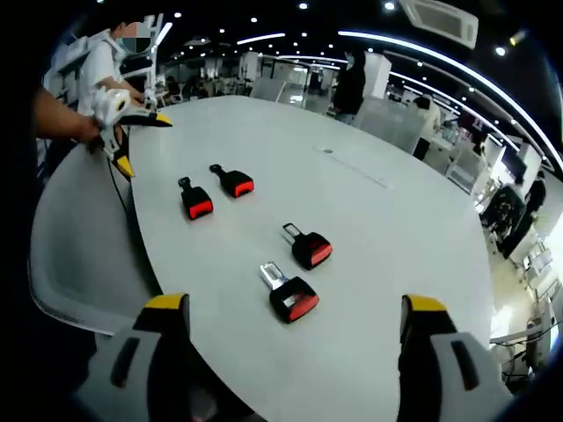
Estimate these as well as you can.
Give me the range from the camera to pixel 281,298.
I'd say 20.2 cm.
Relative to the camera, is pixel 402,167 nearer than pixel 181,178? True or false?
false
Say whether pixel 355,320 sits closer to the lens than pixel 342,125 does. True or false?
true
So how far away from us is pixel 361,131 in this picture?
100.2 cm.
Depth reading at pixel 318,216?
The camera is 35.6 cm from pixel 318,216.
